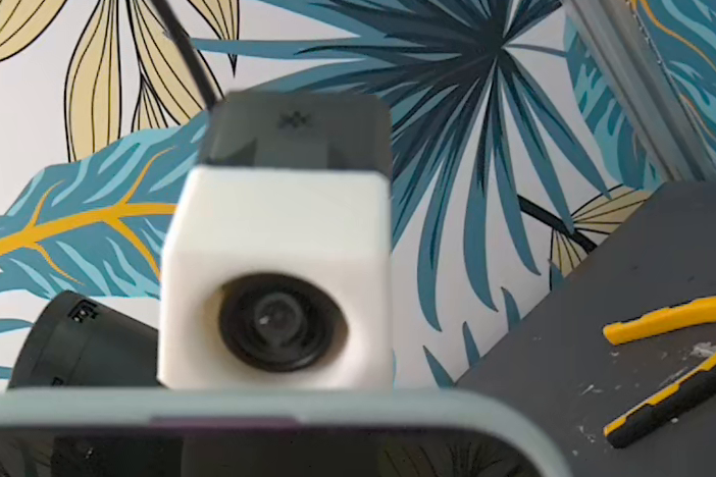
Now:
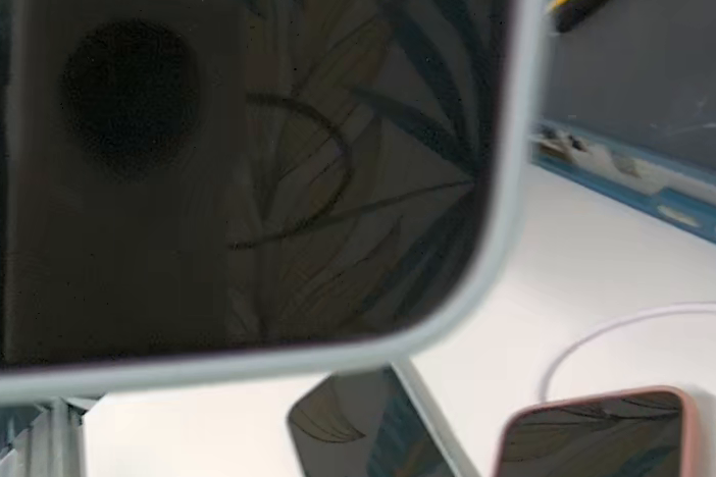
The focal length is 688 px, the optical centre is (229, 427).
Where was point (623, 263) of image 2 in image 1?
out of view
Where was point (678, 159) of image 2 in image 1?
out of view
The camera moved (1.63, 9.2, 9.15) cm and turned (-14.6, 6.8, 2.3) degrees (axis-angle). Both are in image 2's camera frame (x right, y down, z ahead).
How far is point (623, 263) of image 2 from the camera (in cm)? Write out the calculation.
In image 1: out of view, so can't triangulate
Depth by eye ≈ 33.4 cm
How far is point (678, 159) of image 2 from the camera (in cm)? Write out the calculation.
In image 1: out of view, so can't triangulate
Depth by eye ≈ 28.8 cm
